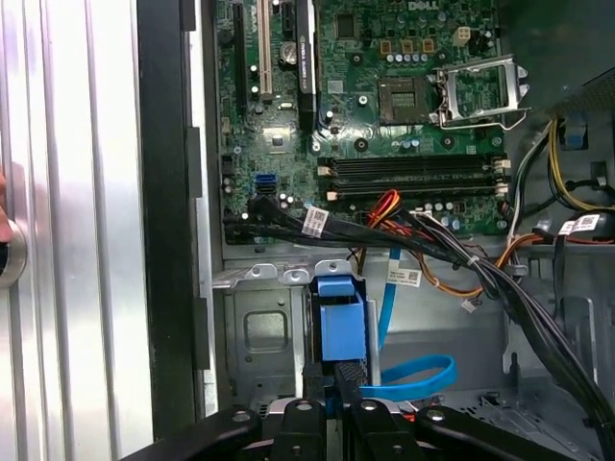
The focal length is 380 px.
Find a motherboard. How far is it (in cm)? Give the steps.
Position in the image: (342, 112)
Endpoints: (219, 117), (493, 117)
Size in pixels = 493 - 219 = 274 px
Physical size: about 22.9 cm
Distance = focal length * physical size / size in pixels = 380 * 22.9 / 274 = 31.8 cm
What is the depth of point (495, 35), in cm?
33.0
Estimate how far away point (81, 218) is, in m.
0.335
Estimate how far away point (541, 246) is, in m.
0.277
